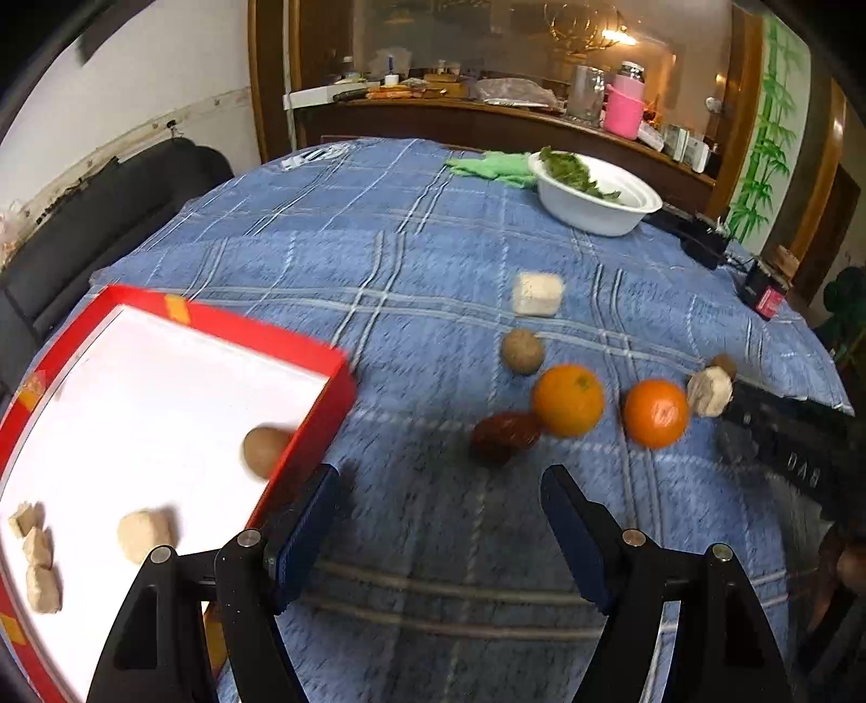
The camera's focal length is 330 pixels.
quick one: in the image, would the wrinkled dark date go down or up to get to the blue cloth at (440, 591)?
down
Is the wrinkled dark date narrow enough for the jaws at an opening of 0.04 m? Answer yes or no.
Yes.
